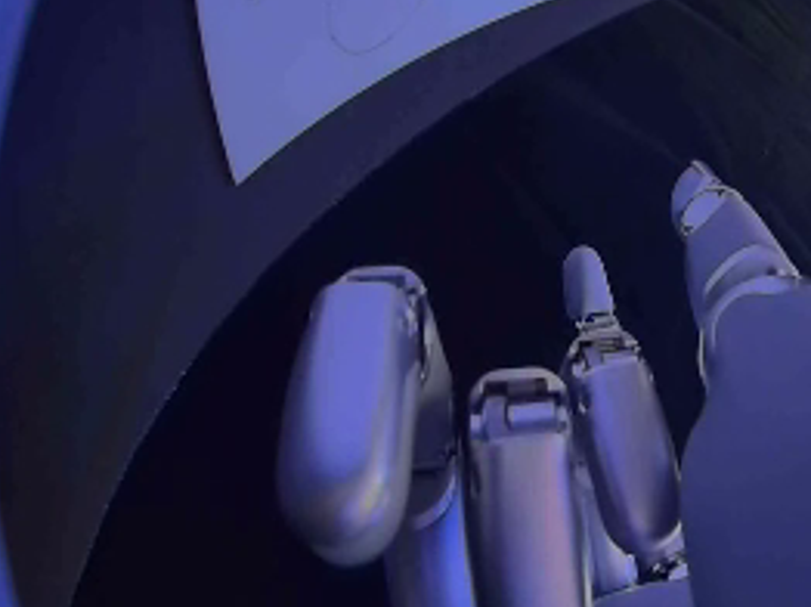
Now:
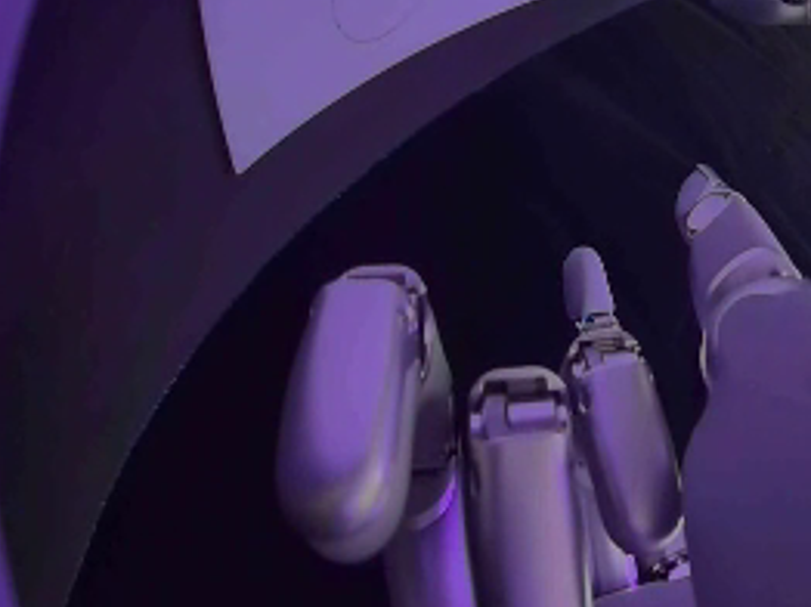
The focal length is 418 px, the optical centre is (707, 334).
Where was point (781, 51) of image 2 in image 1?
[775, 50]
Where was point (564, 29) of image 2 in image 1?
[558, 35]
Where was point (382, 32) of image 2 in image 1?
[377, 43]
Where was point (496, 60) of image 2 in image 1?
[490, 67]
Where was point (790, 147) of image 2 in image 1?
[786, 148]
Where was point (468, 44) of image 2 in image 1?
[462, 52]
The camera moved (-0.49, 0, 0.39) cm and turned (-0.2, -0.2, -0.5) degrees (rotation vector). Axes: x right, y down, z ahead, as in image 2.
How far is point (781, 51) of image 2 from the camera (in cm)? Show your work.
Same point in image 1: (775, 50)
Lens distortion: too large to triangulate
Estimated depth: about 155.3 cm
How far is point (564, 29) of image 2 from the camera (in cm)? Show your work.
Same point in image 1: (558, 35)
Lens distortion: too large to triangulate
Estimated depth: about 36.9 cm
